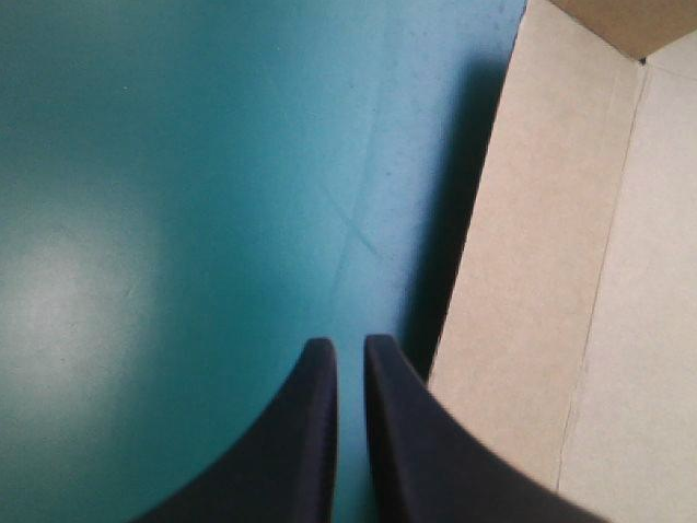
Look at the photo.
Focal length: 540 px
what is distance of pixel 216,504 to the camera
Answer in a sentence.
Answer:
The distance between the lens and pixel 216,504 is 0.063 metres.
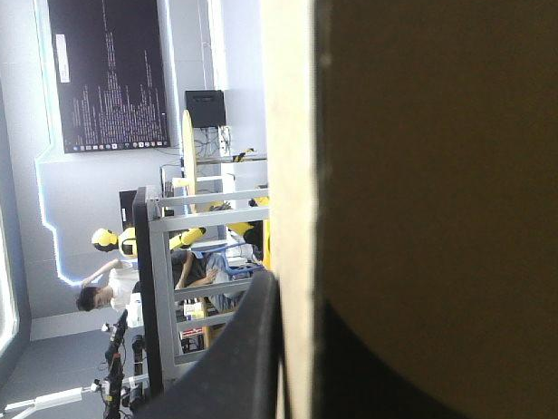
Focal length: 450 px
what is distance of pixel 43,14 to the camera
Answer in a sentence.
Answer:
The distance between the lens and pixel 43,14 is 4.050 metres.
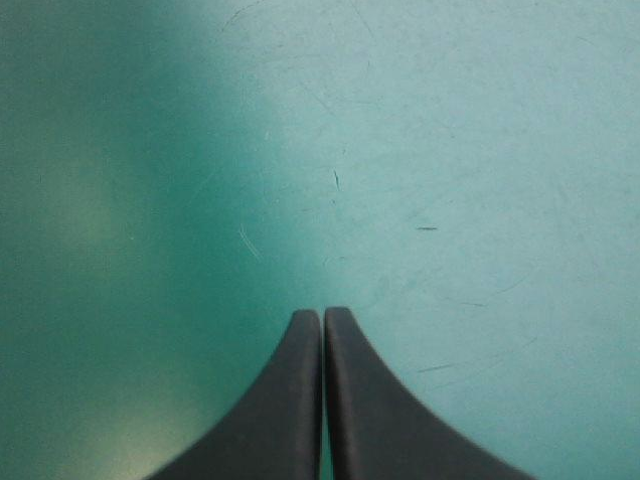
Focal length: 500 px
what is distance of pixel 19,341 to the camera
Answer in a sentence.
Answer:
The distance between the lens and pixel 19,341 is 0.223 metres.
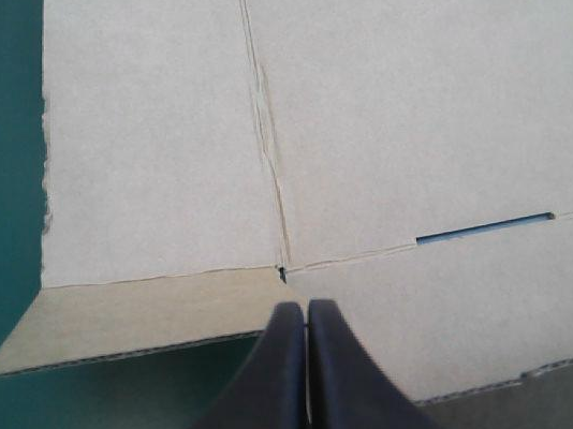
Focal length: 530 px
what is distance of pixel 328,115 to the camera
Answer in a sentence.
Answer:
The distance between the lens and pixel 328,115 is 0.251 metres.
